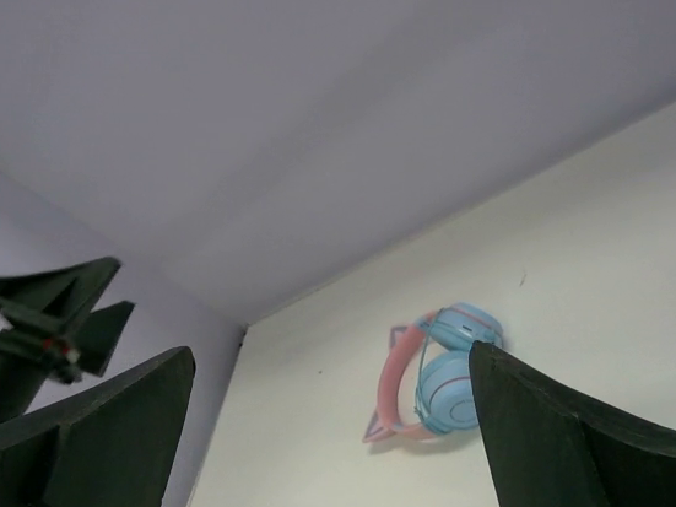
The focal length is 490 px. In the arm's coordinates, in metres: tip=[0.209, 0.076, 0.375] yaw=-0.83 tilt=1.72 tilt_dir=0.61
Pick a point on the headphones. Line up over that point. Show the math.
Headphones: at (455, 327)
Where the gripper would land: below the image
Offset right in the image ≈ -0.081 m
Offset up in the image ≈ 0.286 m
Image right, in the arm's axes = (cos(yaw), sin(yaw)) = (cos(-0.83), sin(-0.83)) = (0.675, -0.738)
Image up, in the arm's axes = (-sin(yaw), cos(yaw)) = (0.738, 0.675)
Move = offset right * image right + offset up * image up = -0.081 * (0.675, -0.738) + 0.286 * (0.738, 0.675) = (0.156, 0.253) m
New position = tip + move = (0.209, 0.076) + (0.156, 0.253) = (0.365, 0.329) m
Length of the move = sqrt(0.156^2 + 0.253^2) = 0.297 m
Lined up before the move (within 0.02 m)? 0.297 >= 0.02, so no
